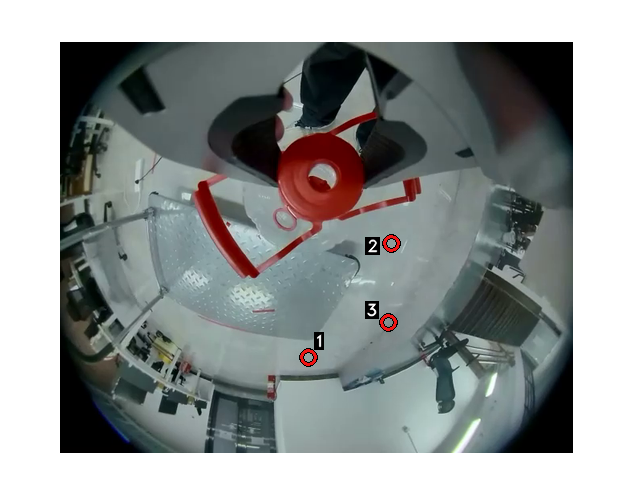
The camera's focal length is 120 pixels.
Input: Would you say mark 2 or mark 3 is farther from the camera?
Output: mark 3
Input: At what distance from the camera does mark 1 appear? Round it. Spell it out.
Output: one hundred thirteen centimetres
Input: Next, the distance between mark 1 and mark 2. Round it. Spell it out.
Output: one hundred fifty-one centimetres
